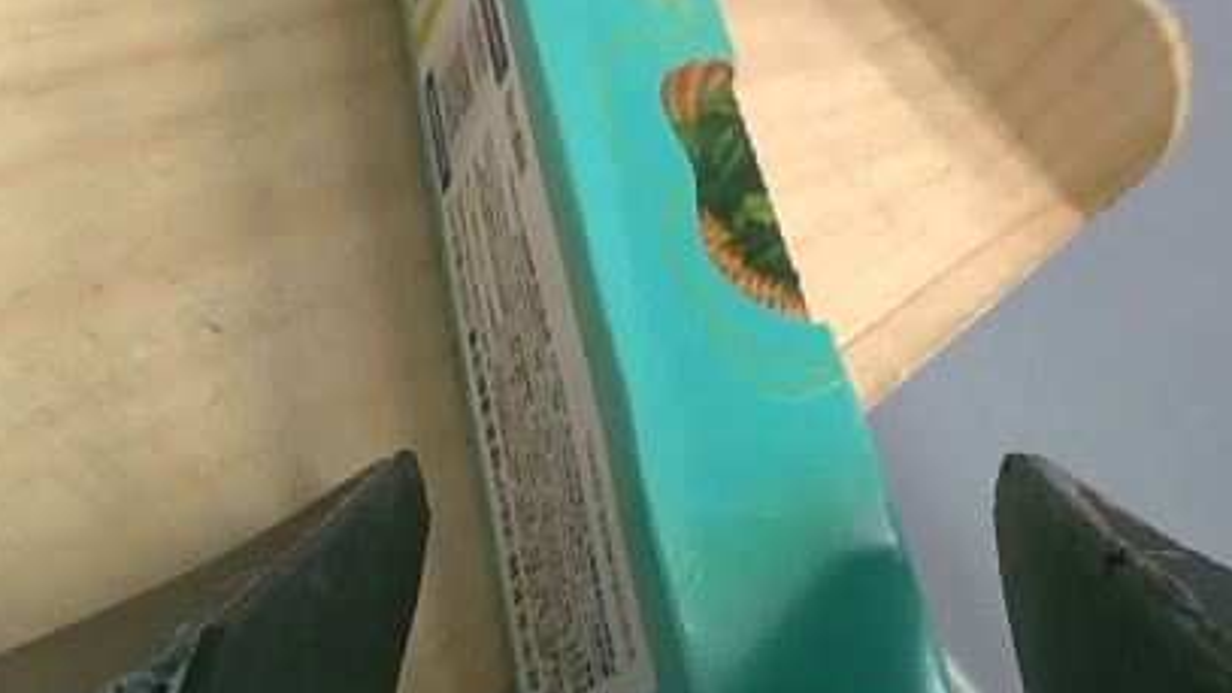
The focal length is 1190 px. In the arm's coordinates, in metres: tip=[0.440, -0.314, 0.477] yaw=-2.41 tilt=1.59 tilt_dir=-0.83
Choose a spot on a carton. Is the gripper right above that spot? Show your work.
Carton: at (616, 216)
Spot straight below the gripper: (703, 482)
Offset right in the picture ≈ -0.019 m
Offset up in the picture ≈ 0.029 m
Picture right, in the arm's axes = (cos(yaw), sin(yaw)) = (cos(-2.41), sin(-2.41)) = (-0.744, -0.668)
Picture up, in the arm's axes = (-sin(yaw), cos(yaw)) = (0.668, -0.744)
Move = offset right · picture right + offset up · picture up = -0.019 · (-0.744, -0.668) + 0.029 · (0.668, -0.744) = (0.034, -0.009) m
New position = tip + move = (0.440, -0.314) + (0.034, -0.009) = (0.474, -0.323) m
Length of the move = √(0.034² + (-0.009)²) = 0.035 m
Lined up (within 0.02 m)? 0.035 ≥ 0.02, so no
